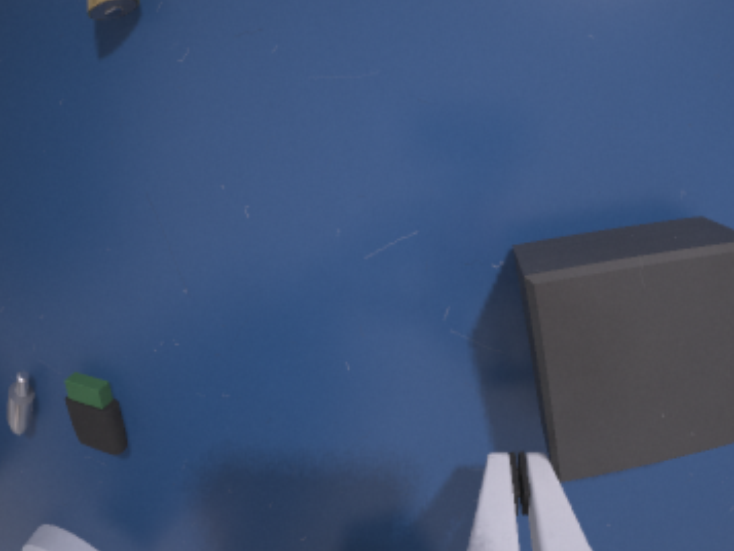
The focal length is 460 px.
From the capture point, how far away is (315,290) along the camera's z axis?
115mm

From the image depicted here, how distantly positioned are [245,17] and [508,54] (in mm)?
62

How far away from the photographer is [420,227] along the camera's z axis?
0.105 meters

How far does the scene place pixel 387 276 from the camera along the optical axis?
0.110 meters

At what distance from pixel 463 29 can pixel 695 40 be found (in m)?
0.054

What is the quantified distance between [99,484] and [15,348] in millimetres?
66

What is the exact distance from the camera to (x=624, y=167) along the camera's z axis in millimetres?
91

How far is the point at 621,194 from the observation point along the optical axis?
93mm

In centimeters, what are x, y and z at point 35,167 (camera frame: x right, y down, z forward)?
(-11.0, -3.9, 12.4)

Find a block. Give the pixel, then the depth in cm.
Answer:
(638,342), 7.5 cm

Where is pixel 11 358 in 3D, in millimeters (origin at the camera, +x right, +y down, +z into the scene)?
(-151, 26, 153)

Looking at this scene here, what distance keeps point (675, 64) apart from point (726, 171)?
0.029m

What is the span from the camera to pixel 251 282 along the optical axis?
0.118 metres

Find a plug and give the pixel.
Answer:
(95, 414)

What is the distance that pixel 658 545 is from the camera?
4.64 inches

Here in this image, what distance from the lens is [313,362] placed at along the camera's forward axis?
122 mm
